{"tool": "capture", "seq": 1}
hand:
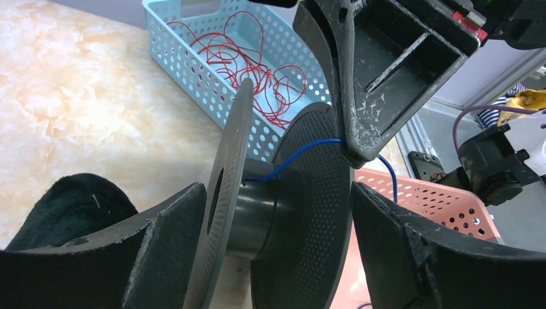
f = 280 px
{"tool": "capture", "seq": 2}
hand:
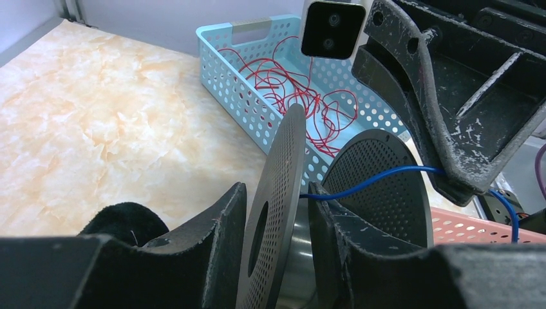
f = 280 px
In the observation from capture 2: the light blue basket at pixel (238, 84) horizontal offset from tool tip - left: 5.0 centimetres
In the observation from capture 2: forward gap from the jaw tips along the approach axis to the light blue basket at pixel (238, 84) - 21.6 centimetres
